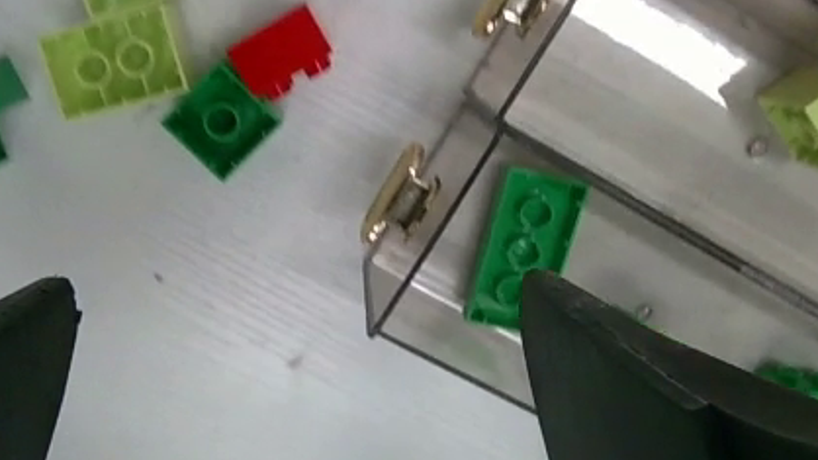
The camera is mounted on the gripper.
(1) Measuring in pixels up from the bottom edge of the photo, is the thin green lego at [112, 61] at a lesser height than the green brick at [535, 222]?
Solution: no
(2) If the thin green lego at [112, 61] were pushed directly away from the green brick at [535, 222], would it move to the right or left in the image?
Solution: left
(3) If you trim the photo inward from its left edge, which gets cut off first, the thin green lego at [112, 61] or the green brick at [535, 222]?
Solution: the thin green lego
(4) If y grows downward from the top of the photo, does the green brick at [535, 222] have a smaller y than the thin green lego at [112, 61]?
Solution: no
